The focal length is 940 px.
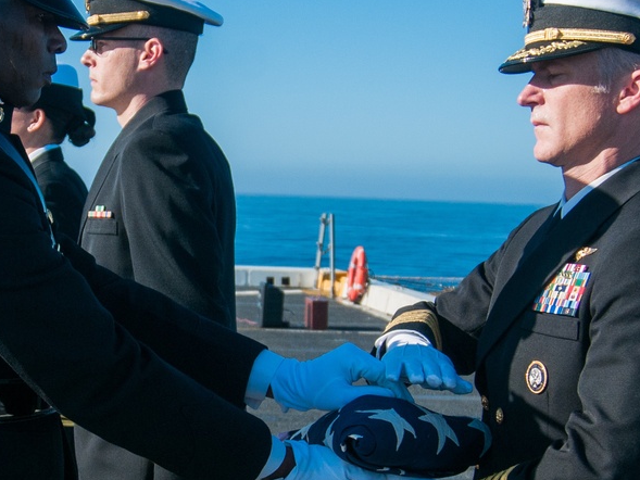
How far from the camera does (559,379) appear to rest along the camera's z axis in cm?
216

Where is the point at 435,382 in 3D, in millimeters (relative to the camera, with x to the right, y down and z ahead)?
(274, 342, 2301)

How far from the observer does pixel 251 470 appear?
1917 millimetres

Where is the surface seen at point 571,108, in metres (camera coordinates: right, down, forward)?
(0.59, -0.31, 2.28)

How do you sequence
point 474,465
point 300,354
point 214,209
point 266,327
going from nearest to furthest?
point 474,465 < point 214,209 < point 300,354 < point 266,327

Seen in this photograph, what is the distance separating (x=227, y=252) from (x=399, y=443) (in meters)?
1.22

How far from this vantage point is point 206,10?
3577mm

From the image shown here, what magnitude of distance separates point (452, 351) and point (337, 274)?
1384 centimetres

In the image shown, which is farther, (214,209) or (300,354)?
(300,354)

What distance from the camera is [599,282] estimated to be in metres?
2.09

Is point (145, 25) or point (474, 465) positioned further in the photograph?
point (145, 25)

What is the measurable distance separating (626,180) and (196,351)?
3.68ft

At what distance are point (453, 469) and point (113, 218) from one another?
1414 mm

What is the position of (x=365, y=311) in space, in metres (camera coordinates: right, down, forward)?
(0.68, 1.08, 14.43)

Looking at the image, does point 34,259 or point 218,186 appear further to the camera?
point 218,186

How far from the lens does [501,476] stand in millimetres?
2154

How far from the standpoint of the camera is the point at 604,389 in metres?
1.97

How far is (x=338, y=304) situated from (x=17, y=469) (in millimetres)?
13273

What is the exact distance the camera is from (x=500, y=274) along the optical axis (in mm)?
2603

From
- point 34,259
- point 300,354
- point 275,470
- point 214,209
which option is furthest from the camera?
point 300,354

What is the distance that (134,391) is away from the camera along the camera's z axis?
1.75 metres

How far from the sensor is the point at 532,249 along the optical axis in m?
2.43

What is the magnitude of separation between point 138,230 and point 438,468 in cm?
122
